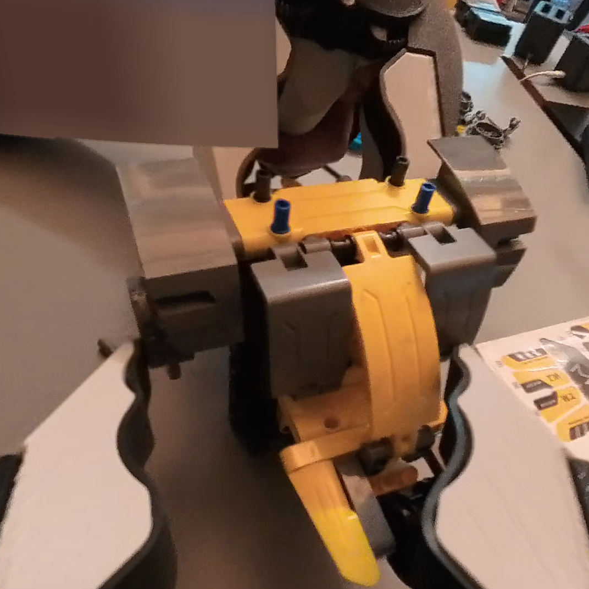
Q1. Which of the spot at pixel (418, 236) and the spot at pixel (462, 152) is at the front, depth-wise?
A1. spot at pixel (418, 236)

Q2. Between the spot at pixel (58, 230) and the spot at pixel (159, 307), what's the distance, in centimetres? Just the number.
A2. 21.2

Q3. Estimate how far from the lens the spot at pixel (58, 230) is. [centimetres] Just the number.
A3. 29.2

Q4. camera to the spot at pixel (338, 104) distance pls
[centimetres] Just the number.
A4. 23.3

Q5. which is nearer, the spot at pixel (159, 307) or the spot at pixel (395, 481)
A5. spot at pixel (159, 307)

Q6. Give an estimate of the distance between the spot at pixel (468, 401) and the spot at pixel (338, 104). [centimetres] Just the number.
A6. 17.5

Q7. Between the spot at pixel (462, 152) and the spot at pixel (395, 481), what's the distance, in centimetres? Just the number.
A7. 11.5

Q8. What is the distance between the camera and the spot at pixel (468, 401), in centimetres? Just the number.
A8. 9.9

